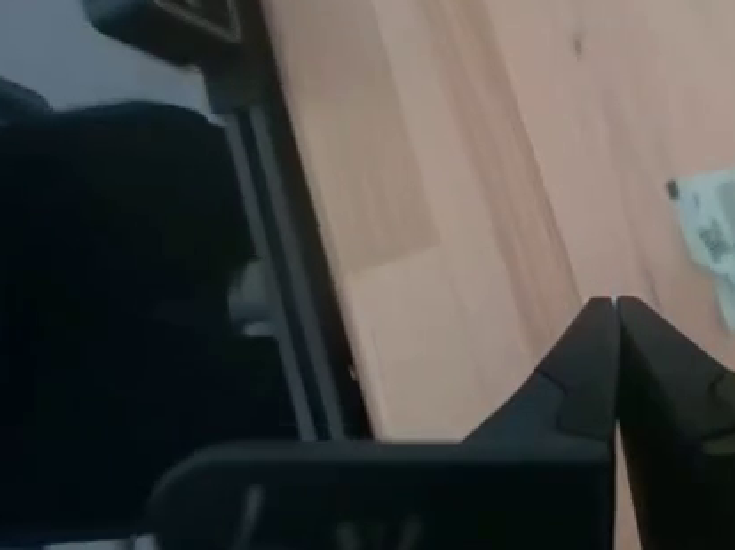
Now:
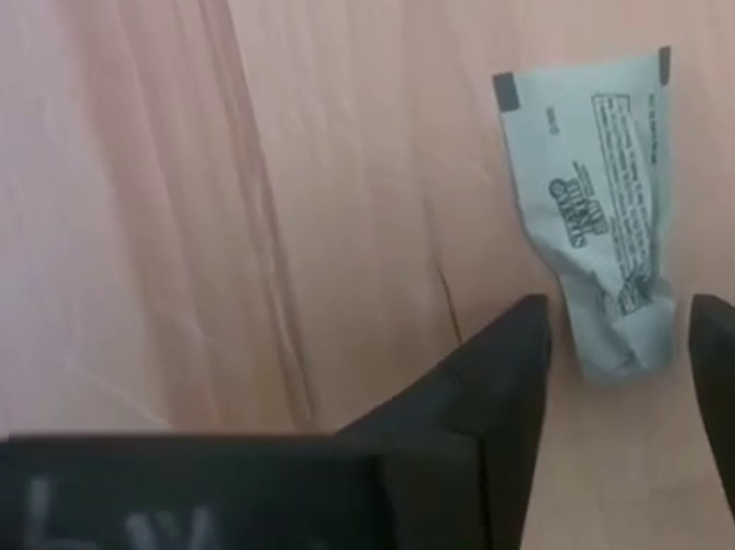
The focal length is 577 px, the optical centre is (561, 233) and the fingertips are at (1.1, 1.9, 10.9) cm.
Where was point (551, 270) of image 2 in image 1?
[706, 278]
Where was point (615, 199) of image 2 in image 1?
[734, 235]
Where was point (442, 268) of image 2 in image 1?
[655, 292]
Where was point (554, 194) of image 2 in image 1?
[702, 237]
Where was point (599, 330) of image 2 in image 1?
[734, 305]
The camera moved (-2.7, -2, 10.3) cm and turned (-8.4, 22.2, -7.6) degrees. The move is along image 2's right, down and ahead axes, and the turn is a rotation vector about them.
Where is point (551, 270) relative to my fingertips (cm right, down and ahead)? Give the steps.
Same point in image 1: (706, 278)
Lens distortion: small
Corrected for the turn = (706, 278) rotated by (8.4, -22.2, 7.6) degrees = (478, 196)
Parallax in y = 196 - 270 = -74 px
Pixels from centre = 196 - 233 = -37 px
Depth = (focal length · move down - pixels from centre · move ahead) / parallax = (577 · (-2) - (-37) · 10.3) / (-74) = (-1154 - (-381.1)) / (-74) = -772.9 / (-74) = 10.4 cm
Right of the camera = (x - centre x) · depth / focal length = (551 - 561) · 10.4 / 577 = -0.2 cm
Down from the camera = (y - centre y) · depth / focal length = (270 - 233) · 10.4 / 577 = 0.7 cm
Offset = (right, down, depth) - fingertips = (-0.2, 0.7, 10.4) - (1.1, 1.9, 10.9) = (-1.3, -1.2, -0.5) cm
If I closed now, would that point be between the fingertips? maybe
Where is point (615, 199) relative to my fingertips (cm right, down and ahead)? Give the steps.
Same point in image 1: (734, 235)
Lens distortion: small
Corrected for the turn = (734, 235) rotated by (8.4, -22.2, 7.6) degrees = (510, 158)
Parallax in x = 510 - 615 = -105 px
Pixels from centre = 510 - 561 = -51 px
Depth = (focal length · move right - pixels from centre · move ahead) / parallax = (577 · (-2.7) - (-51) · 10.3) / (-105) = (-1557.9 - (-525.3)) / (-105) = -1032.6 / (-105) = 9.8 cm
Right of the camera = (x - centre x) · depth / focal length = (615 - 561) · 9.8 / 577 = 0.9 cm
Down from the camera = (y - centre y) · depth / focal length = (199 - 233) · 9.8 / 577 = -0.6 cm
Offset = (right, down, depth) - fingertips = (0.9, -0.6, 9.8) - (1.1, 1.9, 10.9) = (-0.2, -2.5, -1.1) cm
If I closed now, would that point be between the fingertips? no
